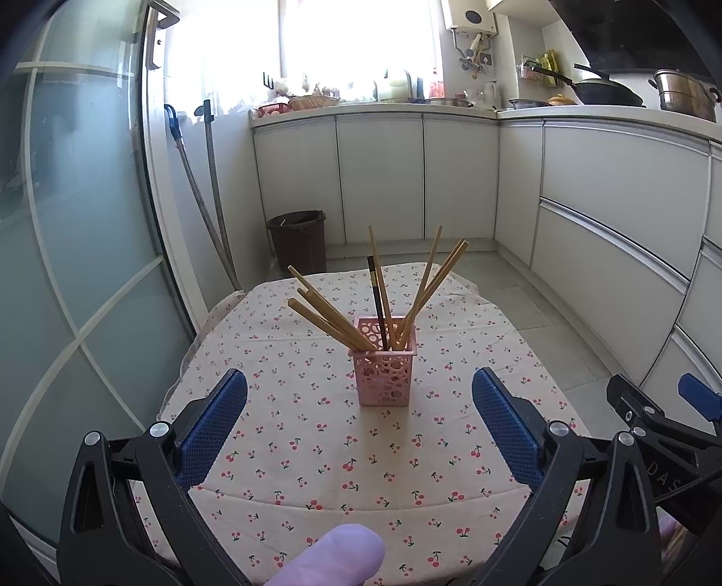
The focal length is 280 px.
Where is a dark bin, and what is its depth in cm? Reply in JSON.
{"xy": [297, 232], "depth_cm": 108.9}
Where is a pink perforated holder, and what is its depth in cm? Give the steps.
Location: (382, 373)
Opposite edges: (352, 358), (411, 368)
Apparent size = sqrt((411 - 352)**2 + (368 - 358)**2) = 60 px
True size ~ 7.2 cm
Distance from the camera = focal length * true size / apparent size = 280 * 7.2 / 60 = 33.6 cm
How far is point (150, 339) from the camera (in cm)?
38.7
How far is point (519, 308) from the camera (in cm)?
97.9
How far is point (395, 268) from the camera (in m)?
0.720
